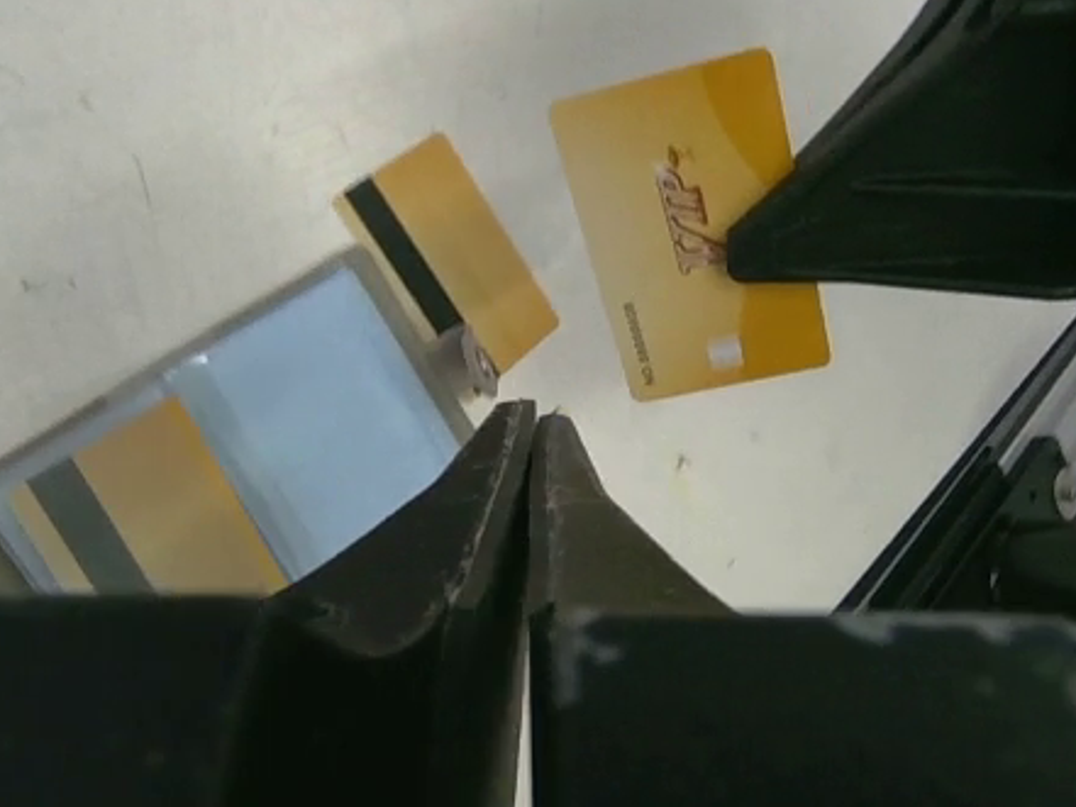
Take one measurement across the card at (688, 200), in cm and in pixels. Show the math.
Actual span ≈ 8.1 cm
Edges: (658, 76), (734, 381)
Span in pixels = sqrt((734 - 658)^2 + (381 - 76)^2) = 314 px
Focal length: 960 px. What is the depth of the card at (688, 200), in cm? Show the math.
Distance from the camera = focal length * actual span / span in pixels = 960 * 8.1 / 314 = 24.8 cm
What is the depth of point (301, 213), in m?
0.311
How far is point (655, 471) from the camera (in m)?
0.387
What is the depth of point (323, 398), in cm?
30.3
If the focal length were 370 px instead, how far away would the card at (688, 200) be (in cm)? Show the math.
Distance from the camera = focal length * actual span / span in pixels = 370 * 8.1 / 314 = 9.5 cm
